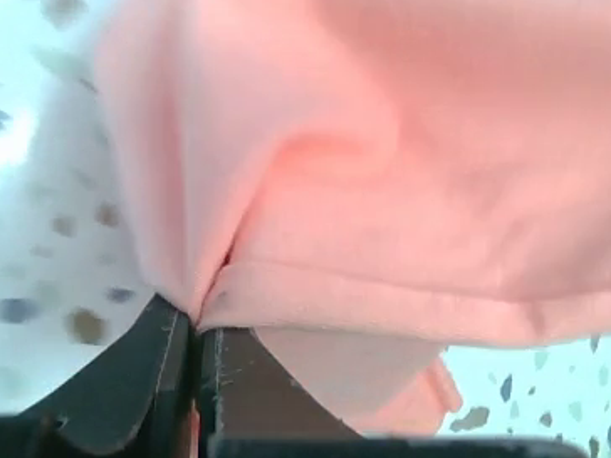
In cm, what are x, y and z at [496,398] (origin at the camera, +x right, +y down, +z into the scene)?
(11.1, 9.9, 40.6)

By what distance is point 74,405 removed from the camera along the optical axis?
7.8 centimetres

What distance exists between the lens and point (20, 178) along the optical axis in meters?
0.270

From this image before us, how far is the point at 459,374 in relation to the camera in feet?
1.284

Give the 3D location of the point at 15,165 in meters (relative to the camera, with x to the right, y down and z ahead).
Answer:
(-0.124, -0.027, 0.269)

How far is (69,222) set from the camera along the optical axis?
0.919ft

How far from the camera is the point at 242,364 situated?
0.311ft

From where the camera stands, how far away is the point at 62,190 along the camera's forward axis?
10.97 inches

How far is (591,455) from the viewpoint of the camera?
0.445 m

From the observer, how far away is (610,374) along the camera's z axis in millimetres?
460

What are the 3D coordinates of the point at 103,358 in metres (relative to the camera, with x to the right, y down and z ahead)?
(-0.030, 0.019, 0.095)

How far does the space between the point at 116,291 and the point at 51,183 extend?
0.056 m

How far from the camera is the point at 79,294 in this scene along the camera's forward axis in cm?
28.2
